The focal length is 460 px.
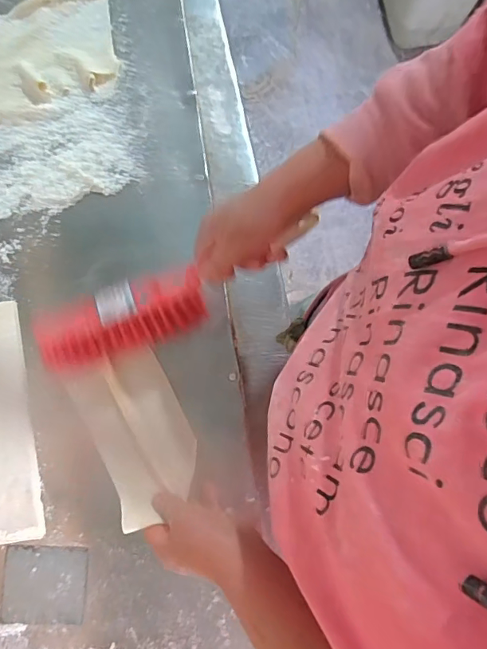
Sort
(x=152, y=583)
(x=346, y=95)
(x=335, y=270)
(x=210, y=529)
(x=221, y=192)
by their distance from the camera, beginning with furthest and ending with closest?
(x=346, y=95) > (x=335, y=270) > (x=221, y=192) > (x=152, y=583) > (x=210, y=529)

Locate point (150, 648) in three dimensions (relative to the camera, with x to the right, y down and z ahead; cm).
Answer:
(-9.4, 32.2, 42.6)

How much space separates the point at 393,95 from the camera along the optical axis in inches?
14.42

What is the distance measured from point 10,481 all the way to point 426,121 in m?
0.49

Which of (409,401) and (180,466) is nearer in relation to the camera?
(409,401)

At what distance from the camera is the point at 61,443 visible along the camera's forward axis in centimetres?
47.7

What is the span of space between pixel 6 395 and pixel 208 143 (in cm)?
39.3

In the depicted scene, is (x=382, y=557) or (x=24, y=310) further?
(x=24, y=310)

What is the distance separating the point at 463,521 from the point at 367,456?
0.06 meters

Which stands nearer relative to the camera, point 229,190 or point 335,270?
point 229,190

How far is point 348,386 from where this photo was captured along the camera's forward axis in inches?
10.53

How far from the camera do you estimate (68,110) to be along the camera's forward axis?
1.875 feet

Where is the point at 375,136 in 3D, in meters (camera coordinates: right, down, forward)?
(0.096, -0.140, 0.366)

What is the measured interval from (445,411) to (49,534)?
1.376 feet

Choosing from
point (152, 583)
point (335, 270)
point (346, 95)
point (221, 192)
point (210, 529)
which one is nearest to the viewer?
point (210, 529)

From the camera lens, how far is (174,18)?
623 millimetres

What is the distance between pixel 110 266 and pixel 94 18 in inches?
13.79

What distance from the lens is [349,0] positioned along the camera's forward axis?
190.0cm

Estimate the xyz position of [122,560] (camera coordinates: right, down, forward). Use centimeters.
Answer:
(-12.6, 24.4, 44.3)

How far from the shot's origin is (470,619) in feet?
0.53

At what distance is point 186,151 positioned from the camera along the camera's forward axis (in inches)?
22.30

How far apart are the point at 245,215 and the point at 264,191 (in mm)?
25

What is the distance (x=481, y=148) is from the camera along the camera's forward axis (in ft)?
0.81
